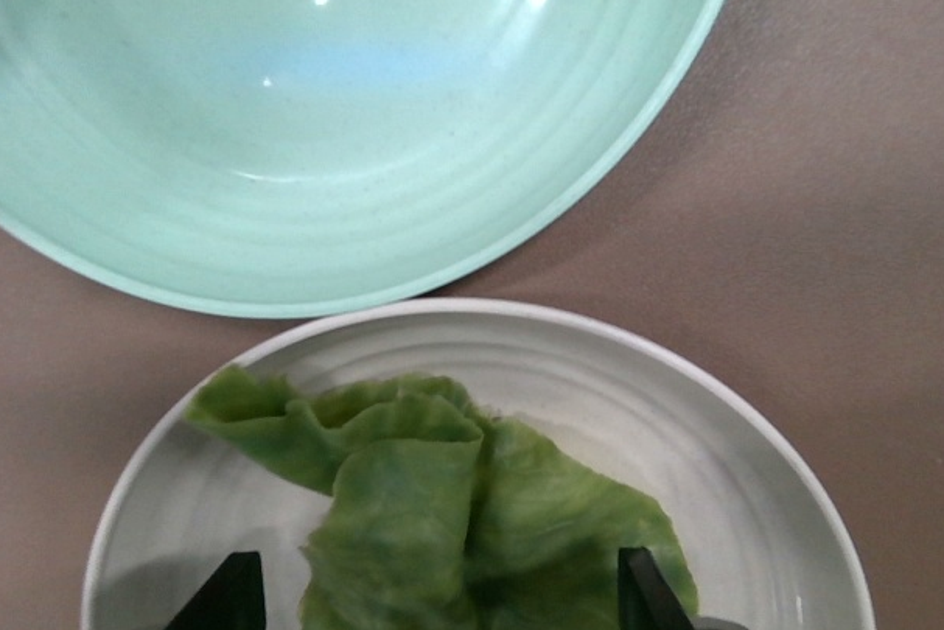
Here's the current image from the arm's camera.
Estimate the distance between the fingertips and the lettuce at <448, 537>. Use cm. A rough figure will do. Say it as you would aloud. Three centimetres
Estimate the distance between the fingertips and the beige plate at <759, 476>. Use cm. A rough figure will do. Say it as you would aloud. Eight centimetres
